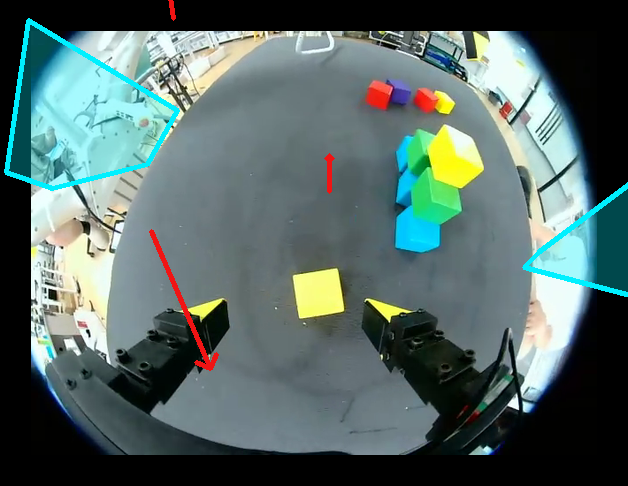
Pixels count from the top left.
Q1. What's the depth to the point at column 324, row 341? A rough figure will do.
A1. about 13 centimeters

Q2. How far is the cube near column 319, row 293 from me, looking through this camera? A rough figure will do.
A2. about 12 centimeters

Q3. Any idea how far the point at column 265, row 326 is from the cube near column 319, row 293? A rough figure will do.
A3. about 6 centimeters

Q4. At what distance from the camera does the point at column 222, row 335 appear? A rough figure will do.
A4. about 9 centimeters

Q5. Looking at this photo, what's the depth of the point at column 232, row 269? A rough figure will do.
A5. about 15 centimeters

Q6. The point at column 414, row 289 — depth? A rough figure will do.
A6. about 14 centimeters

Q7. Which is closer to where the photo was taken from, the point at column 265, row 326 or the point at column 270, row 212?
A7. the point at column 265, row 326

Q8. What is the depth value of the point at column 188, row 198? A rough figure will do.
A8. about 18 centimeters

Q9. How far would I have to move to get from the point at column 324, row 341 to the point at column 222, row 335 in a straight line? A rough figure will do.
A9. about 8 centimeters

